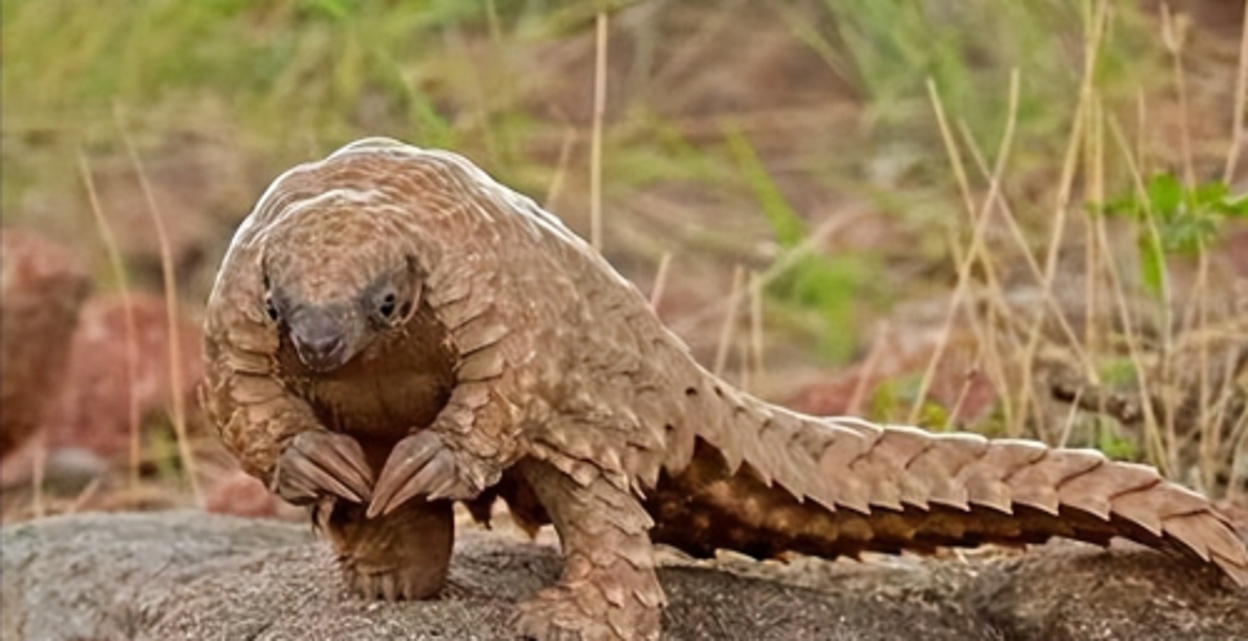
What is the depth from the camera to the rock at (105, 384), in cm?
923.6
